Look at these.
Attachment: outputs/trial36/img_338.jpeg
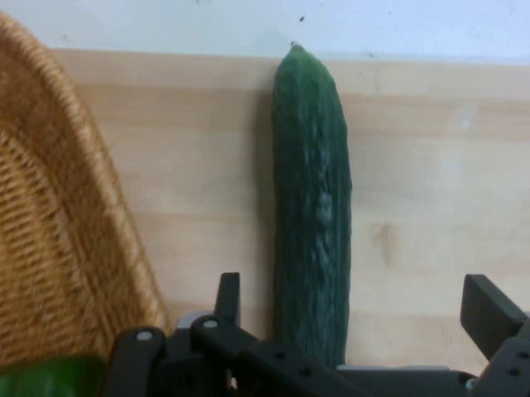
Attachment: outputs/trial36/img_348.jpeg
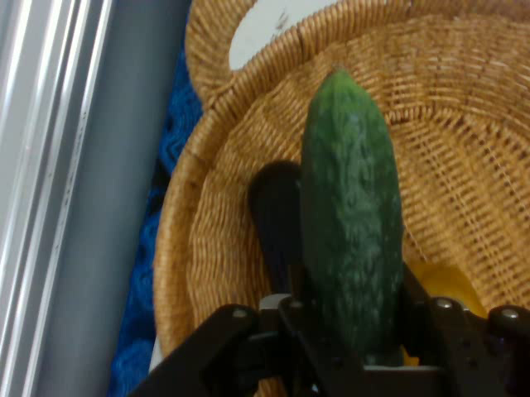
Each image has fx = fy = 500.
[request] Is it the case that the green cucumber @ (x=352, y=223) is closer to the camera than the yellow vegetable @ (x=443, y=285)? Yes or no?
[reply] Yes.
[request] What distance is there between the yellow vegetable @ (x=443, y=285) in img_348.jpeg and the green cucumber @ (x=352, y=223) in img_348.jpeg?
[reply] 0.140 meters.
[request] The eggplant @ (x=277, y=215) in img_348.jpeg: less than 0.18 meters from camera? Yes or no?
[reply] No.
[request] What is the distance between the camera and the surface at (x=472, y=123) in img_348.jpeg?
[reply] 0.283 meters.
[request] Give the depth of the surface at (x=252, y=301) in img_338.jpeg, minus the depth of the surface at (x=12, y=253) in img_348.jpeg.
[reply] -0.103 meters.
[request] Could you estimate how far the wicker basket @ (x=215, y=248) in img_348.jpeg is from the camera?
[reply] 0.302 meters.
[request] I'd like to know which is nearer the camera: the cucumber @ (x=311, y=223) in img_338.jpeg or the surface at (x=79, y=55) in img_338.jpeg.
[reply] The cucumber @ (x=311, y=223) in img_338.jpeg.
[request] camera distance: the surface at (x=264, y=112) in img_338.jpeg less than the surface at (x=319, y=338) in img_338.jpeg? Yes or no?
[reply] No.
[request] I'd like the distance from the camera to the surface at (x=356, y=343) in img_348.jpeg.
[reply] 0.145 meters.
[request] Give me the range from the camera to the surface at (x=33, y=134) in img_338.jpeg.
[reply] 0.266 meters.
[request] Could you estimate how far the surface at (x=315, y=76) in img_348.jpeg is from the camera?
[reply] 0.283 meters.
